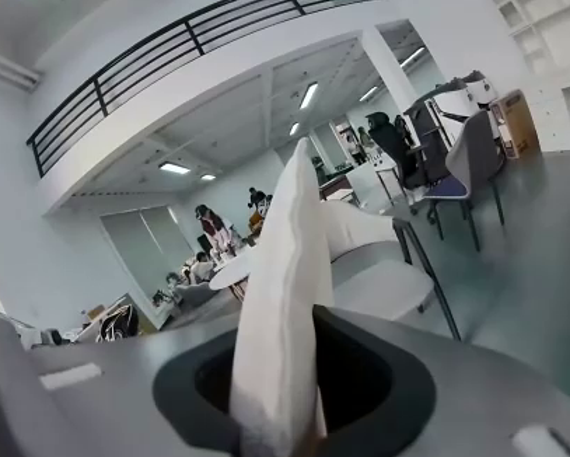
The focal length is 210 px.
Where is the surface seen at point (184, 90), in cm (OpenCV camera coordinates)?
(-117.8, -152.6, 200.7)

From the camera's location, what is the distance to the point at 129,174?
349.6cm

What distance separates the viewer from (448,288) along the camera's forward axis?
1.004 m

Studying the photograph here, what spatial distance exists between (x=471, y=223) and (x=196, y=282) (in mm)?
4433

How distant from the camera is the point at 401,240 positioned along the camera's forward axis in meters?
0.784

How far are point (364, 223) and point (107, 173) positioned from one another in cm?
395.1

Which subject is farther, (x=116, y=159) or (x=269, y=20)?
(x=116, y=159)

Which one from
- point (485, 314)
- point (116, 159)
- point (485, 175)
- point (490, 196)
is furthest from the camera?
point (116, 159)

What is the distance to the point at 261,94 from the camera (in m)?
3.281

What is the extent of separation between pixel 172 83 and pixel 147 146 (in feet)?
4.522

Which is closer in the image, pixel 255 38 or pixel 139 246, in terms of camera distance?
pixel 255 38

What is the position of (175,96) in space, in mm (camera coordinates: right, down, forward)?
(-1274, -1463, 2013)

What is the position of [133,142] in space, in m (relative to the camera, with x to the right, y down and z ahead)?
(-1.886, -1.007, 2.208)

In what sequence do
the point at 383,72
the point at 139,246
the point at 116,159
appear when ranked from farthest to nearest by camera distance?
the point at 139,246 > the point at 116,159 > the point at 383,72

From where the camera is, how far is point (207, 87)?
2.031m

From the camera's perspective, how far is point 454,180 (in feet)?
3.792

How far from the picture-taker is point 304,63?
9.482 feet

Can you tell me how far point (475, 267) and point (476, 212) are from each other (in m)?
0.707

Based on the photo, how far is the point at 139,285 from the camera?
148.73 inches

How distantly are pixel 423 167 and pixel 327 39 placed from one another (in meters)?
2.074

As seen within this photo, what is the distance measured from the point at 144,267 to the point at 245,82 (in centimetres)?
416.1

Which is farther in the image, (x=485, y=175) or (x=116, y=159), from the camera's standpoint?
(x=116, y=159)

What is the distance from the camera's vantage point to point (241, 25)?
2.035m
